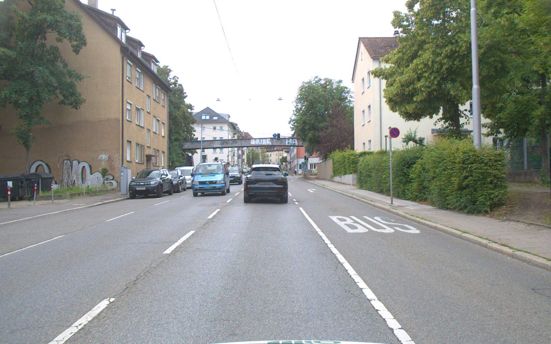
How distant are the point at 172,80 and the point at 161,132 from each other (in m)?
15.0

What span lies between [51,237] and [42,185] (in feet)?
49.0

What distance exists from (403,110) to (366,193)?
467cm

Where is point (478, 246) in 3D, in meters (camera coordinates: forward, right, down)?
(9.21, 3.94, 1.47)

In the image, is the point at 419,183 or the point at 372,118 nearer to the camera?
the point at 419,183

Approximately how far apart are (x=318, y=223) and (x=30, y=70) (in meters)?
22.3

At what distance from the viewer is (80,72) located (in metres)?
32.4

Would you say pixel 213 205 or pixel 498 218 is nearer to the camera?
pixel 498 218

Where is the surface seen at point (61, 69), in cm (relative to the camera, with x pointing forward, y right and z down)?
(2893, -1366, -595)

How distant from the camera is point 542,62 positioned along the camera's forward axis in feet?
42.3

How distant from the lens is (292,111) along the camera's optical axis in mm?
65098

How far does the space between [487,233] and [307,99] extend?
47.3 metres

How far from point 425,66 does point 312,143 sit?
35562 mm

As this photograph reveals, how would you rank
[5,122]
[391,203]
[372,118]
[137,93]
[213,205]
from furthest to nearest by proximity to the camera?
[372,118] > [137,93] > [5,122] > [213,205] > [391,203]

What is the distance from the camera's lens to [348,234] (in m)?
10.9

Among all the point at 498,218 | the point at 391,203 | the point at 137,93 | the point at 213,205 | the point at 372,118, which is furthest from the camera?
the point at 372,118

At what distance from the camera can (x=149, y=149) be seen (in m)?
40.0

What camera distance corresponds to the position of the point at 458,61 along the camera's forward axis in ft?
73.7

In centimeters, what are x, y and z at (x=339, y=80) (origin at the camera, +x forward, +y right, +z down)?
(5829, 751, -1058)

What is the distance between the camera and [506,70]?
2250cm

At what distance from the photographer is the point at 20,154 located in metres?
32.1

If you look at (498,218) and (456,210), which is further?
(456,210)

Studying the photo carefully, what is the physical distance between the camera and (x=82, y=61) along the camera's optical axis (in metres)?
32.4
